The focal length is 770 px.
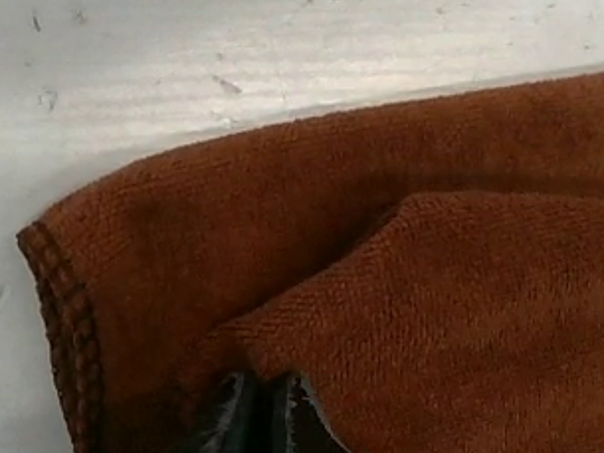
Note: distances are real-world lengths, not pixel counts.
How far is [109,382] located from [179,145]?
47 mm

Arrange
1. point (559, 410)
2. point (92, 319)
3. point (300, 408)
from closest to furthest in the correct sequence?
point (300, 408), point (92, 319), point (559, 410)

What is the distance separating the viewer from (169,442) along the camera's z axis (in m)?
0.15

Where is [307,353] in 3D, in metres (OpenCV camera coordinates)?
(0.001, 0.025, 0.149)

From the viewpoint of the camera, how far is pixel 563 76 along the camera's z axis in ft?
0.57

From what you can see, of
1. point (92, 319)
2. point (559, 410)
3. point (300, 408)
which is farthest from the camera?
point (559, 410)

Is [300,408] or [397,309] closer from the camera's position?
[300,408]

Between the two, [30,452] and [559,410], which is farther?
[559,410]

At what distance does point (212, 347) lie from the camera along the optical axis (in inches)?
5.82

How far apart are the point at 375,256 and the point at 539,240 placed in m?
0.04

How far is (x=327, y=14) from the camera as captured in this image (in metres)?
0.16

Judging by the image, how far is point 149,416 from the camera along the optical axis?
14.7cm

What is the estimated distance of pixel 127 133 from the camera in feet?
0.49

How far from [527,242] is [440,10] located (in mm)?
52

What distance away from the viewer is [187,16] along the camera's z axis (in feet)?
0.49

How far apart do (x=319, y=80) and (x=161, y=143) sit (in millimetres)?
35

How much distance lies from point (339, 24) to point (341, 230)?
0.04m

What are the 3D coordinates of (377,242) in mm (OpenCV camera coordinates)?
(15, 3, 152)

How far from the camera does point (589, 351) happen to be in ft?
0.55

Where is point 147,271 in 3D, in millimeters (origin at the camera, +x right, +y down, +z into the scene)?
(-29, 9, 146)

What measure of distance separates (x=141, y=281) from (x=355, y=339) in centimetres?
4.3

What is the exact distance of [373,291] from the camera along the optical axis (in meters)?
0.15

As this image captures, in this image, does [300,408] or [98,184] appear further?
[98,184]
